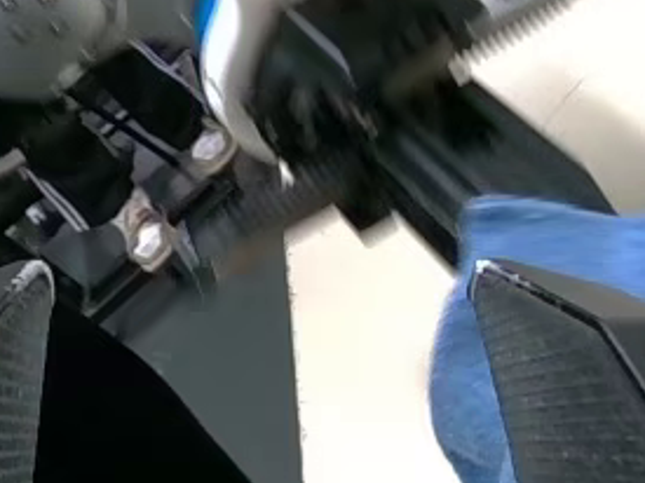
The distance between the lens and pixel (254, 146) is 23 centimetres.
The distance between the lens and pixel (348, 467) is 27 centimetres.
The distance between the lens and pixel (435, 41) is 20 centimetres.
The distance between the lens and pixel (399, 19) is 20 centimetres.
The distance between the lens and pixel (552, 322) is 9 centimetres.
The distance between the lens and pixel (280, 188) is 22 centimetres.
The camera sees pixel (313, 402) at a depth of 30 centimetres.
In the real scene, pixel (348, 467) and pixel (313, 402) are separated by 3 centimetres, point to point.
